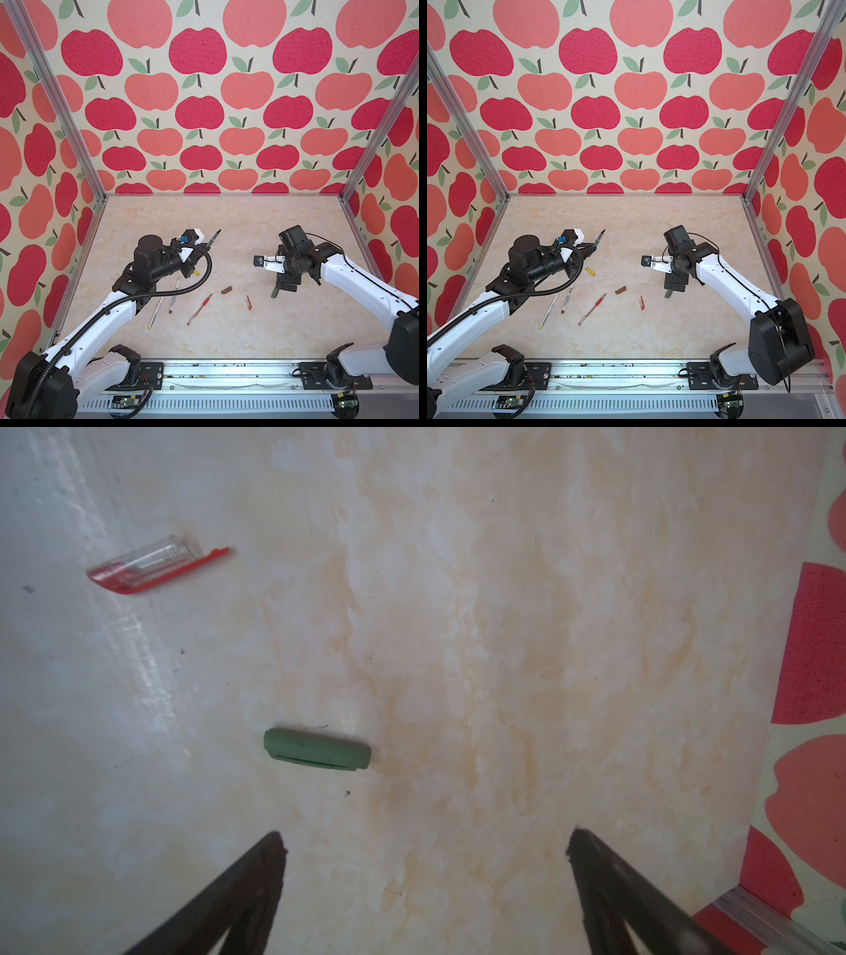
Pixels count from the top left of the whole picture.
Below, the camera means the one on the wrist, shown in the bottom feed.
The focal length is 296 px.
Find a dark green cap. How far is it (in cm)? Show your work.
Pixel: (315, 750)
Edges: (264, 741), (369, 760)
Size in pixels = sqrt((369 - 264)^2 + (760 - 741)^2) = 107 px
True size ≈ 5.7 cm
Depth = focal length * true size / size in pixels = 296 * 5.7 / 107 = 15.8 cm
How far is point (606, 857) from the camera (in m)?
0.079
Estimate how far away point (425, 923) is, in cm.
23.7
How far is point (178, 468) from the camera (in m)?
0.128
